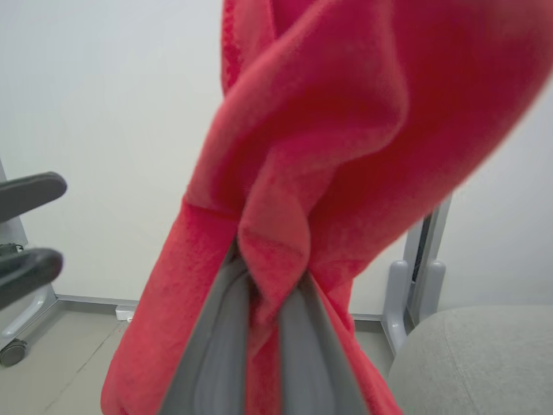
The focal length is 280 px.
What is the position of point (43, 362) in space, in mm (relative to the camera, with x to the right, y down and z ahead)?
(-592, 394, 668)

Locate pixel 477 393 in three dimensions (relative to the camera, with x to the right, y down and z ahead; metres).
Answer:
(0.197, 0.183, 0.272)

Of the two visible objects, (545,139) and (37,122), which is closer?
(545,139)

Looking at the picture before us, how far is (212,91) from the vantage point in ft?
1.787

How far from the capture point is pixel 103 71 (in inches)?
21.39

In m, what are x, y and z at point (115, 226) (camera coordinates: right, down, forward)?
(-0.403, 0.048, 0.683)

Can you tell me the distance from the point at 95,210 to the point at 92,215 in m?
0.021

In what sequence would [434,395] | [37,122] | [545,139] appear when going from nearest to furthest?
1. [434,395]
2. [545,139]
3. [37,122]

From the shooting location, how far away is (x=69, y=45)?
0.528 m

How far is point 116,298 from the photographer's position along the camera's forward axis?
77.4 centimetres

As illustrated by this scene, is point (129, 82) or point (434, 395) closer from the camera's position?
point (434, 395)

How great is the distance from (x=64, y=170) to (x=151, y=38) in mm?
371

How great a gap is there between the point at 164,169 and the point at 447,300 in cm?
74.4

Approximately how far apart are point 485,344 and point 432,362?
61 millimetres

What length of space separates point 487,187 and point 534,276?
0.268 m

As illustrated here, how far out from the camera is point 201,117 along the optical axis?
1.855ft

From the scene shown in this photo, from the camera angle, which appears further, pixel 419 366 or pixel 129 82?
pixel 129 82

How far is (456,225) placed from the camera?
2.026 feet

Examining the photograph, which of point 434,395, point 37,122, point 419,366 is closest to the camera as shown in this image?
point 434,395

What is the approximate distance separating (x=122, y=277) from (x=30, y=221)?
0.921ft

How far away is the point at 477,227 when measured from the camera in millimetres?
614

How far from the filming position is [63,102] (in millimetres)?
573

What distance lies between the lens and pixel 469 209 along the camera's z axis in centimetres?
59.9
